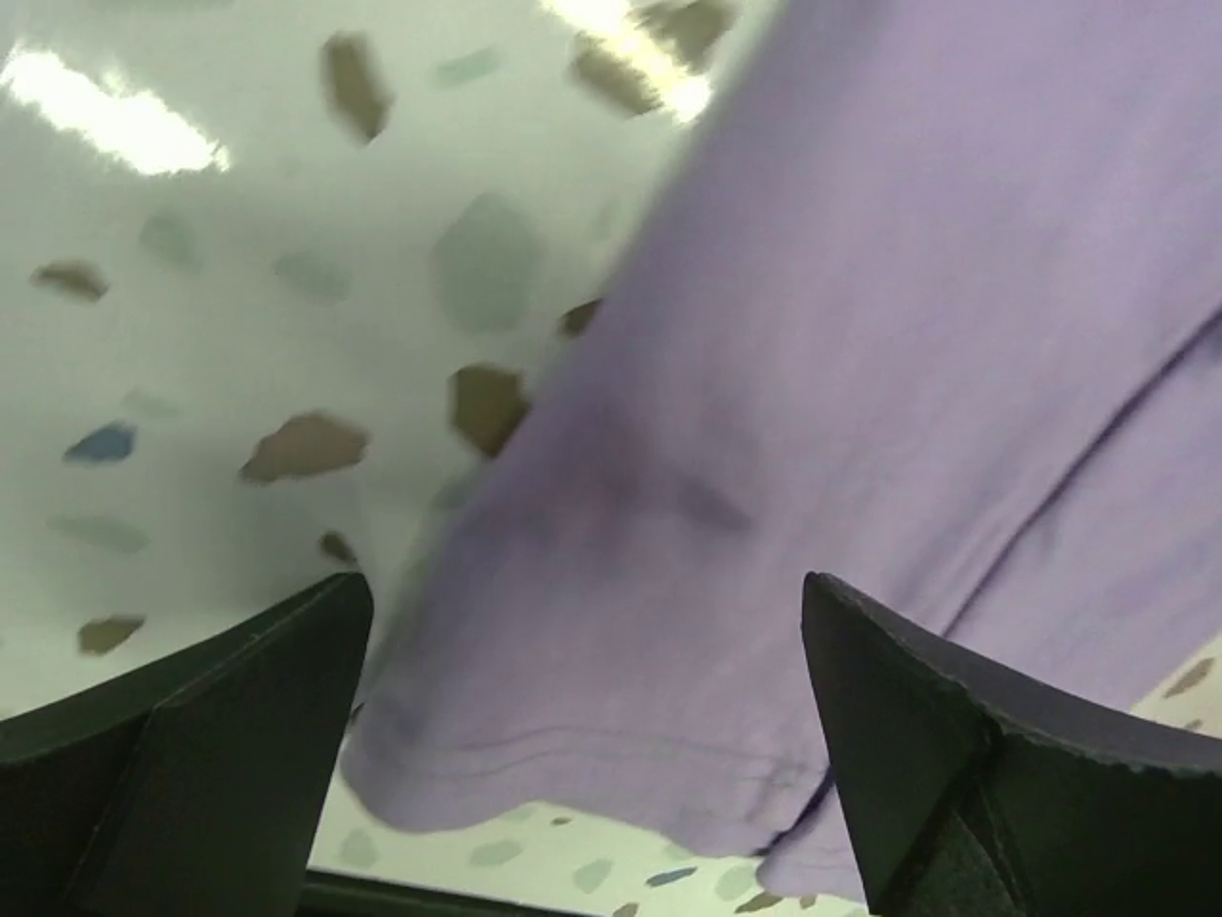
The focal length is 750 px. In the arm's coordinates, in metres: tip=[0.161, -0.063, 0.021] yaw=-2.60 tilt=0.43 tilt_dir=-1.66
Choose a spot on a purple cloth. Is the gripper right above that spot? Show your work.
Purple cloth: pixel (927, 258)
Going straight down, the gripper lands at: (567, 548)
Gap right in the picture ≈ 0.076 m
Gap up in the picture ≈ 0.058 m
Picture right, in the arm's axes = (cos(yaw), sin(yaw)) = (cos(-2.60), sin(-2.60)) = (-0.857, -0.516)
Picture up, in the arm's axes = (-sin(yaw), cos(yaw)) = (0.516, -0.857)
Move = gap right * picture right + gap up * picture up = 0.076 * (-0.857, -0.516) + 0.058 * (0.516, -0.857) = (-0.035, -0.089) m
Goal = tip + move = (0.161, -0.063) + (-0.035, -0.089) = (0.126, -0.152) m
Distance to move = sqrt((-0.035)^2 + (-0.089)^2) = 0.096 m
Lined up (within 0.02 m)? 0.096 >= 0.02, so no
